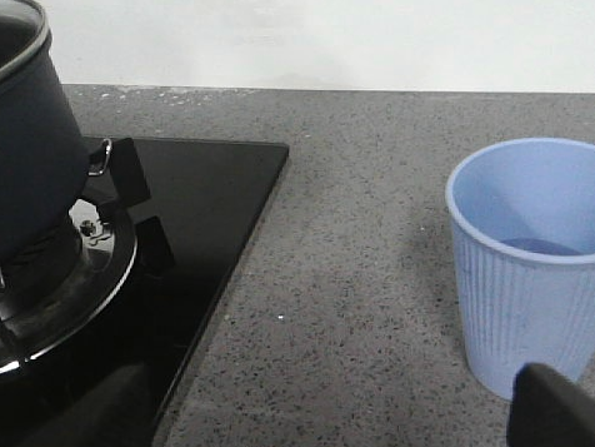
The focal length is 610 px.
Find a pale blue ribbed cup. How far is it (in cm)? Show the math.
Pixel: (556, 218)
Opposite edges: (547, 138), (576, 378)
Apparent span = √((576 − 547)² + (378 − 138)²) = 242 px
Physical span ≈ 11.0 cm
Distance from the camera = focal length × physical span / apparent span = 610 × 11.0 / 242 = 27.7 cm
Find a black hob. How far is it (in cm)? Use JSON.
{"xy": [126, 329], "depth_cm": 34.5}
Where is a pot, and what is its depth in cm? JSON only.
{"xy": [10, 154], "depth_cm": 28.7}
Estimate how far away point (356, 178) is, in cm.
44.6
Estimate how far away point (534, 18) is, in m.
0.474
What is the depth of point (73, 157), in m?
0.334
